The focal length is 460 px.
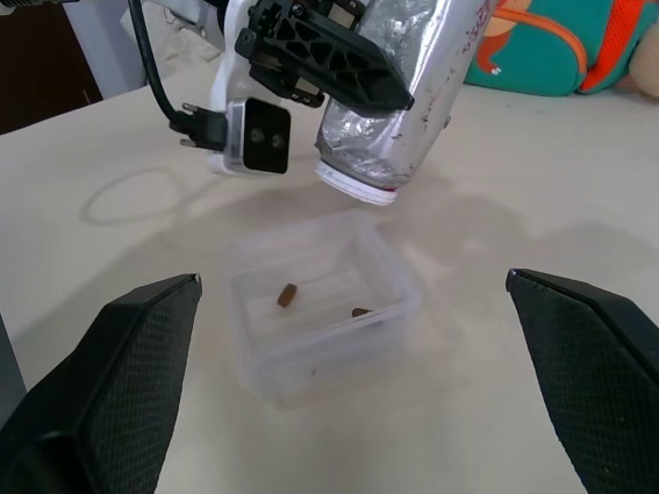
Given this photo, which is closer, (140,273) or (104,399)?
(104,399)

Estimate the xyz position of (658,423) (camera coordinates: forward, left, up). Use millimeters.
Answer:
(60, -43, -23)

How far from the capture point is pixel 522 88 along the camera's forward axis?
1.786ft

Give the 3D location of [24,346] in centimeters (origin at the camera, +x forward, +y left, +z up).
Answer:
(31.1, 21.1, -6.9)

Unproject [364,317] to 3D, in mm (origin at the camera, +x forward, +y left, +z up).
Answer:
(262, -19, -40)

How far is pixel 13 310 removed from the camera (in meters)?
0.340

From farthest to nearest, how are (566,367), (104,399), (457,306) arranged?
(457,306) → (566,367) → (104,399)

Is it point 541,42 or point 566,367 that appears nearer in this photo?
point 566,367

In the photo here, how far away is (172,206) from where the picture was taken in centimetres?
43.1

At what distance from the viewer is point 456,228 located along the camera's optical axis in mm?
364

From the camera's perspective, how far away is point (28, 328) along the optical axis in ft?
1.066

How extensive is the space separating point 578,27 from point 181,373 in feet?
1.835

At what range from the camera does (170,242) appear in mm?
387

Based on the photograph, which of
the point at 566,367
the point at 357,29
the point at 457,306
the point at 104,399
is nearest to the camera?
the point at 104,399

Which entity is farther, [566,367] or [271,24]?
[271,24]

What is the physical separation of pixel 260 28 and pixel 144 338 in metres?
0.189

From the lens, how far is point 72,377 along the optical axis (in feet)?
0.200

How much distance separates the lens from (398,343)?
0.917ft

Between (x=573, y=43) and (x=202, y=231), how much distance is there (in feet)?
1.428

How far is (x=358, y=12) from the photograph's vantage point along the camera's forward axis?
0.245m

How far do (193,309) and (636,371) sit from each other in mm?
81

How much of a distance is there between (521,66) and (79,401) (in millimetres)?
584

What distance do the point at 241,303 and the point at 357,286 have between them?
0.082 meters
